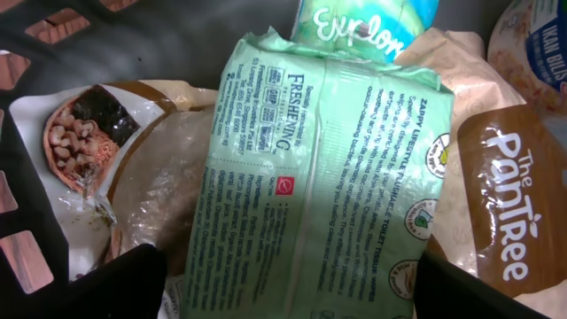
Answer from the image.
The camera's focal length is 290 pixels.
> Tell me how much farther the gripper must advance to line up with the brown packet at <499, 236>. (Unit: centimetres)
0.8cm
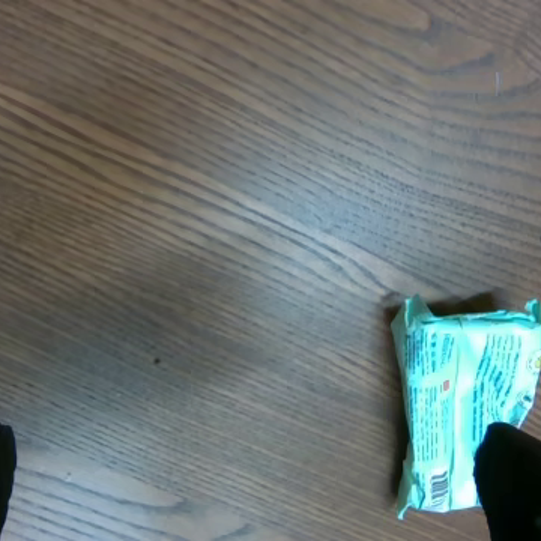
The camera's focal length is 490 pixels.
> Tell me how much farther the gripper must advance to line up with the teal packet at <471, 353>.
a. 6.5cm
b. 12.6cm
b.
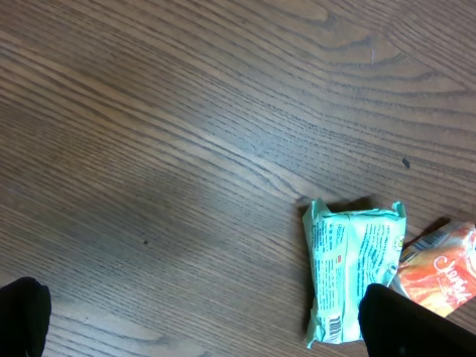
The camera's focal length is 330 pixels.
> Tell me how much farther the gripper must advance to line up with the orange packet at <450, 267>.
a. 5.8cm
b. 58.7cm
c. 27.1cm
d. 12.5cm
d.
